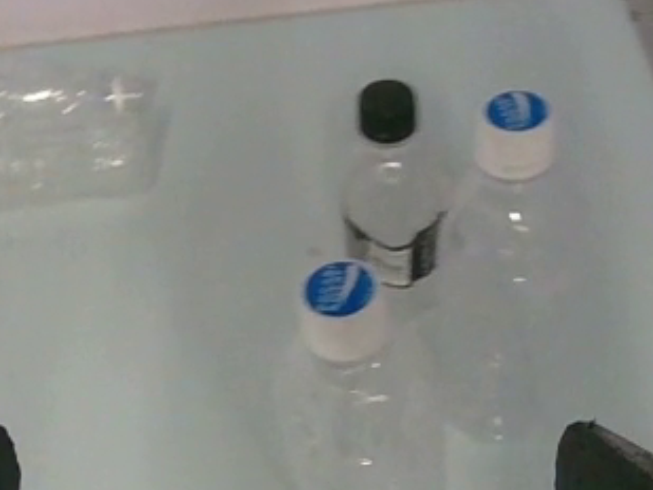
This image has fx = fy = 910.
Q: To lose sight of the white cap @ x=518, y=119 as quickly as possible by panning, which way should the camera go, left or right?
A: left
Q: Is there more horizontal room between the white cap @ x=518, y=119 and the right edge of the photo than between it and the left edge?
A: no
